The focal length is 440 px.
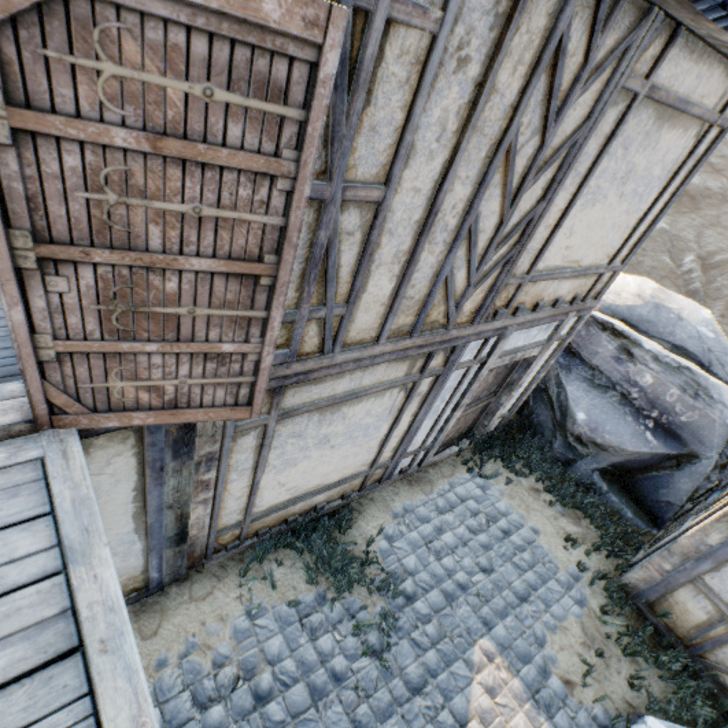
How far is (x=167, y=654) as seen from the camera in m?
4.30

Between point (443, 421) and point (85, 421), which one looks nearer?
point (85, 421)

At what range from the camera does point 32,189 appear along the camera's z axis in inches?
63.5

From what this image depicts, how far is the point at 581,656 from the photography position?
555cm

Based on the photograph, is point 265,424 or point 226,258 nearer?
point 226,258

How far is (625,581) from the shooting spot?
638cm

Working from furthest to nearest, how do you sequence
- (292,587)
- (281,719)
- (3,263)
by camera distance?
(292,587)
(281,719)
(3,263)

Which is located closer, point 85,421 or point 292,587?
point 85,421

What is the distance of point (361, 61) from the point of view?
2125 mm

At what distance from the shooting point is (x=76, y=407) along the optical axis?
236 cm

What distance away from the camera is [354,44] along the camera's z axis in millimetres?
2074

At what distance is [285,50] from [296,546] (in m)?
5.20

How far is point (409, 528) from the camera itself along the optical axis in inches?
243

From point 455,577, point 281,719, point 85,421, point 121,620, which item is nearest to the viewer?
point 121,620

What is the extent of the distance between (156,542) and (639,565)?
6.32 meters

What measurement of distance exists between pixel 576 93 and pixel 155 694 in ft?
20.1

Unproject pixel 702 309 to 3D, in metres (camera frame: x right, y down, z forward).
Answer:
(6.39, -1.03, 8.33)

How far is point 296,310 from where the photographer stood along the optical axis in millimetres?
3037

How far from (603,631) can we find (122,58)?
24.8ft

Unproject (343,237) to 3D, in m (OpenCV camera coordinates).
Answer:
(-0.13, -0.81, 2.85)

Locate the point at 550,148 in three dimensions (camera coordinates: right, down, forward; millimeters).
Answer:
(1436, -1657, 3412)

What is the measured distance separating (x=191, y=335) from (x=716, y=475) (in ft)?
29.6

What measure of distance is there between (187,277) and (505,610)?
5786mm
